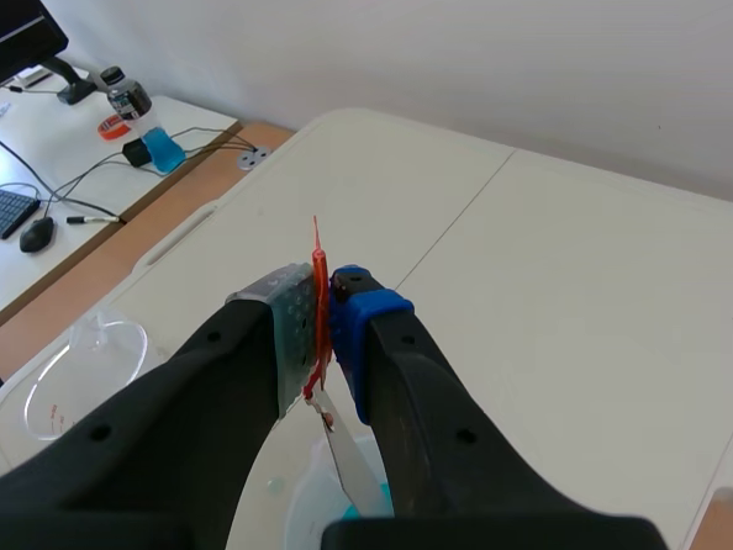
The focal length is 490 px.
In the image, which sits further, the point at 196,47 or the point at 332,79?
the point at 196,47

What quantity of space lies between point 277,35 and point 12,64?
79.8cm

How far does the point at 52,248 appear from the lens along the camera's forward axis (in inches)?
38.62

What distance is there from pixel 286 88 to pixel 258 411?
94.7 cm

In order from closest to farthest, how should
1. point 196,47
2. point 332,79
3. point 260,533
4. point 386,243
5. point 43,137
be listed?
point 260,533
point 386,243
point 332,79
point 196,47
point 43,137

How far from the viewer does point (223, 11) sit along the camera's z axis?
35.23 inches

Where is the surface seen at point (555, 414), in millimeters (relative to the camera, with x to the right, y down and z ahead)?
(130, 96, 328)

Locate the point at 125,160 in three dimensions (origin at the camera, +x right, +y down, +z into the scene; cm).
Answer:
(-56.7, -26.8, 113.2)

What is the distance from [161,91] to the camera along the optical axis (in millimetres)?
1351

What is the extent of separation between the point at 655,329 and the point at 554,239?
0.365ft

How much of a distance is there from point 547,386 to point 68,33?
1754 mm

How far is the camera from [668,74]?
48.6cm

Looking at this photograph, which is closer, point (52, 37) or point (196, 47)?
point (196, 47)

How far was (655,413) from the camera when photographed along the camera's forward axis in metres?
0.31

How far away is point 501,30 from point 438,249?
313mm

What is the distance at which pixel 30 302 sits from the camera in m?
0.91

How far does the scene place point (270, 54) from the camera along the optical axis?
898mm

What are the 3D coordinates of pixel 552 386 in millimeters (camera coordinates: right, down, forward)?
(132, 79, 341)

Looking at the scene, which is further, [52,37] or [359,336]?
[52,37]

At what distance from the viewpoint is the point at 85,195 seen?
107.9cm

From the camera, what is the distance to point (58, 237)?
1.00 meters

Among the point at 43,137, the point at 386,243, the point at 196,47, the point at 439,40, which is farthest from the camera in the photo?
the point at 43,137

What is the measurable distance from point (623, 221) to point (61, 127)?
1474mm
